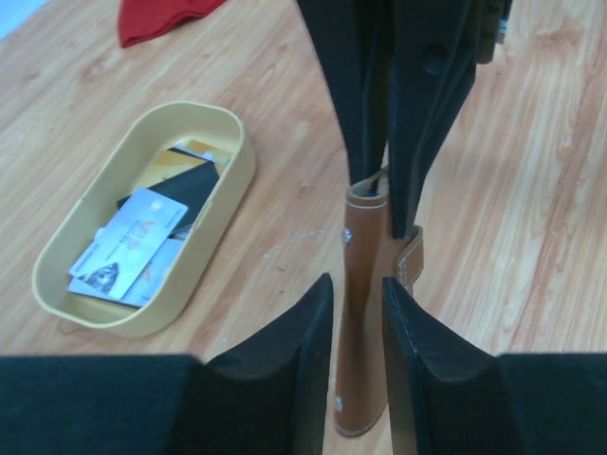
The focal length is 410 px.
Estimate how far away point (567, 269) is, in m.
0.291
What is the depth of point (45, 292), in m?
0.280
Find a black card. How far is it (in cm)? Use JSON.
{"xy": [187, 189], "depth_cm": 33.5}
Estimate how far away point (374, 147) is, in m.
0.147
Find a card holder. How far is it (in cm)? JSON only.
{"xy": [181, 120], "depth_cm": 35.6}
